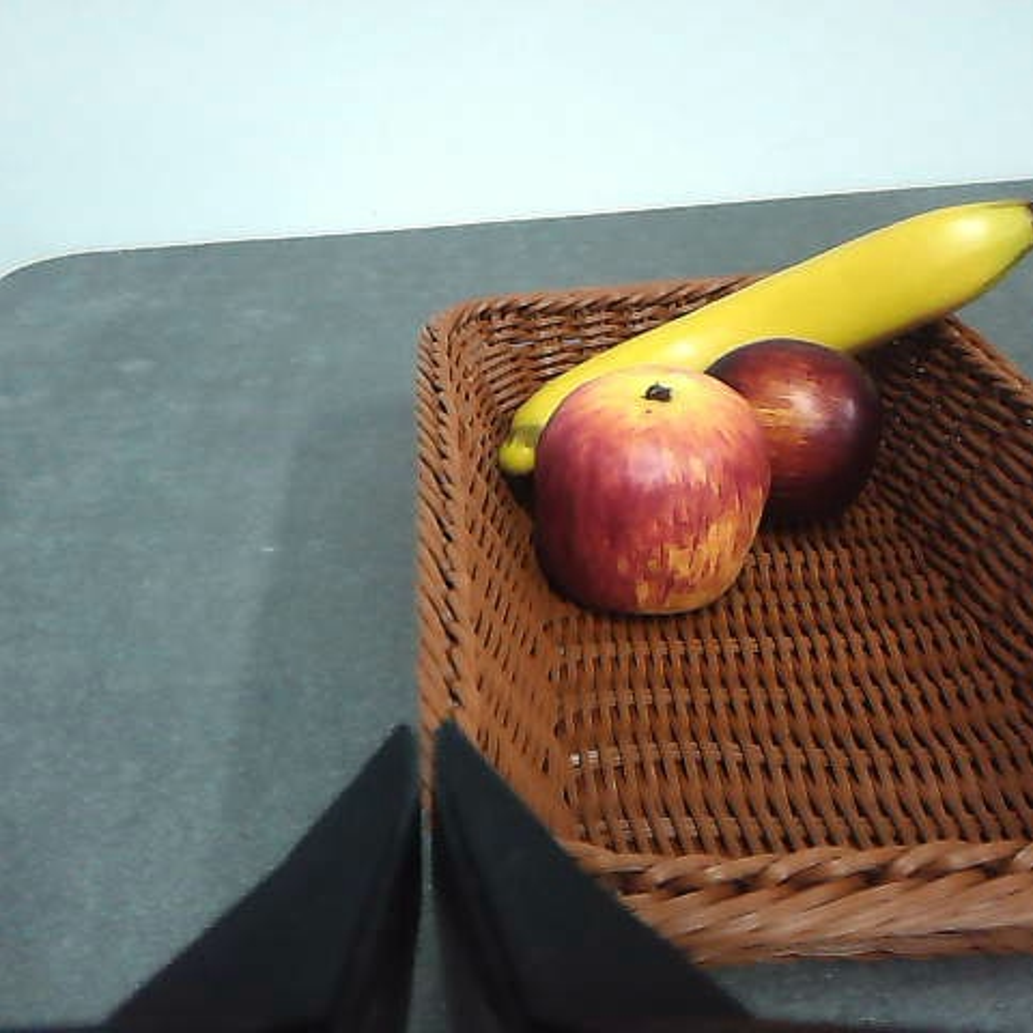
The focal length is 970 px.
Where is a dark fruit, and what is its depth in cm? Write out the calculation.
Position in the image: (797, 420)
Opposite edges: (778, 340), (841, 500)
Size in pixels = √((841 − 778)² + (500 − 340)²) = 172 px
True size ≈ 5.7 cm
Distance from the camera = focal length × true size ÷ size in pixels = 970 × 5.7 ÷ 172 = 32.1 cm
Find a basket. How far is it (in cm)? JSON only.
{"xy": [930, 902], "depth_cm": 16.9}
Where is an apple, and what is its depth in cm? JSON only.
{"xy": [651, 491], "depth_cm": 27.3}
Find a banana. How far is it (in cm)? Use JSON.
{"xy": [797, 302], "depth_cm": 35.3}
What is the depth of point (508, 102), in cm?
65.9
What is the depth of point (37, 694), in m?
0.31
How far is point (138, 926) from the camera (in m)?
0.24
